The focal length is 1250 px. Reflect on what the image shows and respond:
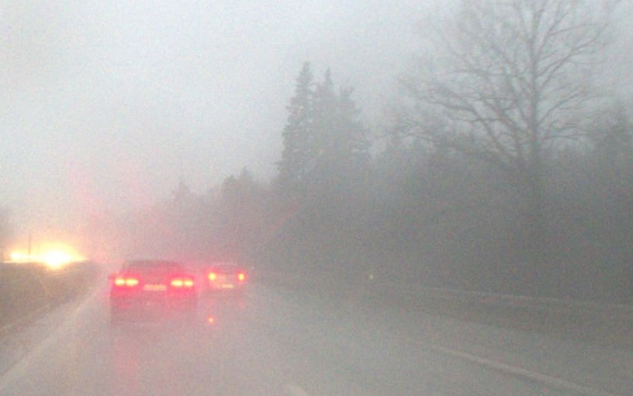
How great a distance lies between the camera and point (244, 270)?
52.2 meters

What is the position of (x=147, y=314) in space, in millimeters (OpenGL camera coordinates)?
(-3408, -2214, -24924)

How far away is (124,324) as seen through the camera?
24790 millimetres

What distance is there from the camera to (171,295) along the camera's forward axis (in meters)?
25.1

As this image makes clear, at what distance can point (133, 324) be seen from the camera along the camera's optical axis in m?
24.8

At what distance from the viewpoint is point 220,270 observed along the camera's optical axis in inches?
2051

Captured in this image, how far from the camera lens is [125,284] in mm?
25006

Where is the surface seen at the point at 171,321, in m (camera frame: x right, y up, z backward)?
(-2.89, -2.36, -24.87)

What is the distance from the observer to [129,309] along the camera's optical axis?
81.8 feet

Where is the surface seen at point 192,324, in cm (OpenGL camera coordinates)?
(-251, -245, -2520)

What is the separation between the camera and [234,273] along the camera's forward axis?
52.1m

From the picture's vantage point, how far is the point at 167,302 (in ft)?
82.1
